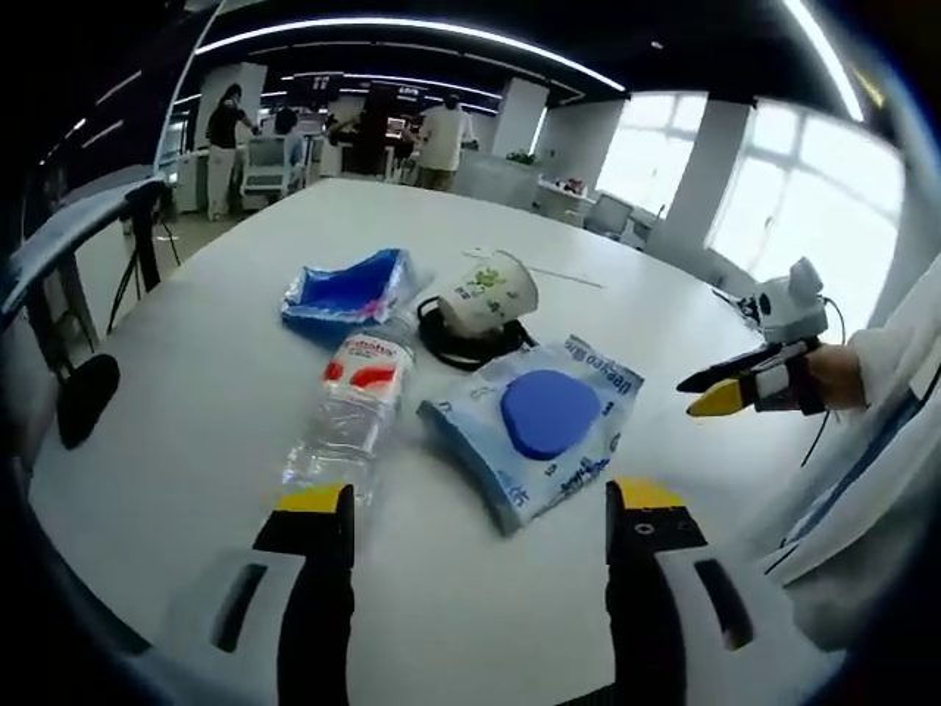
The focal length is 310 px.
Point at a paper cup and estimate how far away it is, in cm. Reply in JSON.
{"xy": [494, 293], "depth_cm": 27.8}
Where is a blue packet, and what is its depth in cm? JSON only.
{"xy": [521, 486], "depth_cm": 18.7}
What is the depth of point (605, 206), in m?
2.800
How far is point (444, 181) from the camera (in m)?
2.495
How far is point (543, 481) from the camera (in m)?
0.192
